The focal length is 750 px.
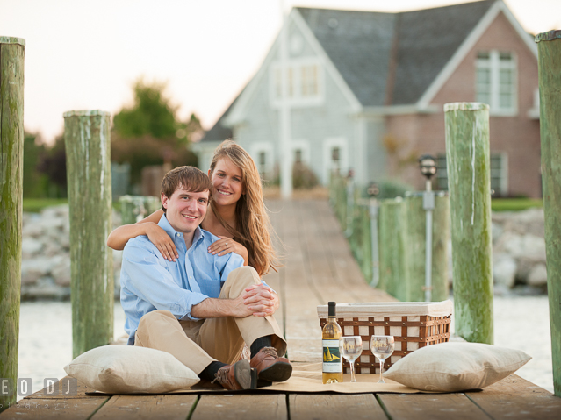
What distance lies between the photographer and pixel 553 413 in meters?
3.13

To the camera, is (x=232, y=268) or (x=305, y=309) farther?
(x=305, y=309)

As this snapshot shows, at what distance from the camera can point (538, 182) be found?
23180 mm

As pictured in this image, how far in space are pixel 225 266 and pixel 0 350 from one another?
1.22m

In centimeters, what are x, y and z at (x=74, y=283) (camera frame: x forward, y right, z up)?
(553, -153, -55)

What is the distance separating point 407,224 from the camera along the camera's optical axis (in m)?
8.12

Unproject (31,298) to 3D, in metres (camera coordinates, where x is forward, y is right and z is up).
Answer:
(16.61, -5.53, -1.97)

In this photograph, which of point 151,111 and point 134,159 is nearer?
point 134,159

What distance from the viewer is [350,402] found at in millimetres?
3341

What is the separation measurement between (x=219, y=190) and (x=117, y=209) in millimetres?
15318

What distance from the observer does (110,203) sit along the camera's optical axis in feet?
18.3

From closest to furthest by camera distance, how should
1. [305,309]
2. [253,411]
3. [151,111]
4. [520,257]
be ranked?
[253,411] → [305,309] → [520,257] → [151,111]

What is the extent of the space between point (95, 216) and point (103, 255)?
294mm

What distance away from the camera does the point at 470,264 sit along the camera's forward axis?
5.22 m

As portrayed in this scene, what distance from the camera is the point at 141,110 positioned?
5165 centimetres

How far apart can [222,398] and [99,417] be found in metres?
0.58

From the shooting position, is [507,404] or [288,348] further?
[288,348]

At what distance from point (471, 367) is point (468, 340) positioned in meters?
1.87

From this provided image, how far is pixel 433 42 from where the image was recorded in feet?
77.7

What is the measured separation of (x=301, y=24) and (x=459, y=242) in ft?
64.2

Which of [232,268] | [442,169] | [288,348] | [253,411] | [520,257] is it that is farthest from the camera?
[442,169]

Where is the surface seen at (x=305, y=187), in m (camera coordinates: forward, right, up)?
(22.60, 0.77, 0.69)

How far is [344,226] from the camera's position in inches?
605
